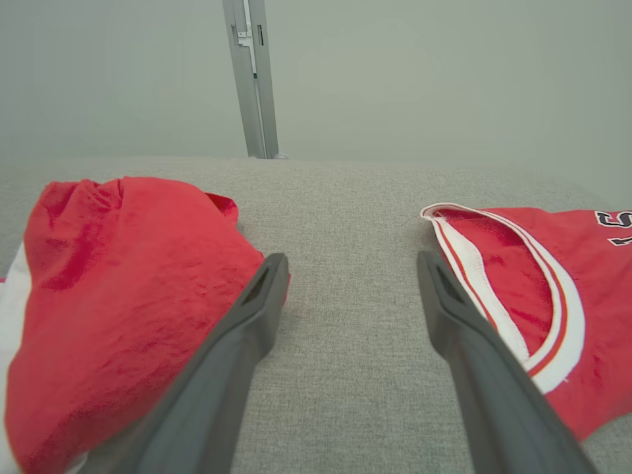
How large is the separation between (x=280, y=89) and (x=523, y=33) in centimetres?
48.8

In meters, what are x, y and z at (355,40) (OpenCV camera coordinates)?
(0.075, -0.382, 0.624)

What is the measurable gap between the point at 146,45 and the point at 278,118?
0.29m

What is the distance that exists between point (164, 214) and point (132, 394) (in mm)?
91

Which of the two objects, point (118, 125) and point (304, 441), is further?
point (118, 125)

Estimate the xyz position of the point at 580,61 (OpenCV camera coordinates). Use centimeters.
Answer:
(52.5, -34.9, 59.3)

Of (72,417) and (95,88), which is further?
(95,88)

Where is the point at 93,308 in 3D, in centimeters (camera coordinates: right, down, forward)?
(-9.8, 3.1, 14.8)

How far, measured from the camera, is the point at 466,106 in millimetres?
670

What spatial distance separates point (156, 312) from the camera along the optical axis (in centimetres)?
14.9

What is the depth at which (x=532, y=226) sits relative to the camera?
0.25 m

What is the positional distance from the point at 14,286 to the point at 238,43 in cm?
62.5

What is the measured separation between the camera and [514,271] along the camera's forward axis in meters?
0.22

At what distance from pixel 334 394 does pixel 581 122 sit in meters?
0.82

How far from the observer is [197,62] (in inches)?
26.39

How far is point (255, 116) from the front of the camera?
72.9 centimetres

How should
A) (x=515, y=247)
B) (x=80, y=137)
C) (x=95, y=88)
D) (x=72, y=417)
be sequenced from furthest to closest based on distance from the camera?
1. (x=80, y=137)
2. (x=95, y=88)
3. (x=515, y=247)
4. (x=72, y=417)

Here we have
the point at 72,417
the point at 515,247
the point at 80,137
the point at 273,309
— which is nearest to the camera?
the point at 273,309

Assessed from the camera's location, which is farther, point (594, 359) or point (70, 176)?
point (70, 176)

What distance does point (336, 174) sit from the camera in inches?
15.59

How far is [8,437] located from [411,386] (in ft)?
0.57

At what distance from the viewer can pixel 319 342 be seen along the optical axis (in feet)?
0.66

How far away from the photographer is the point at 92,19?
63.9 centimetres
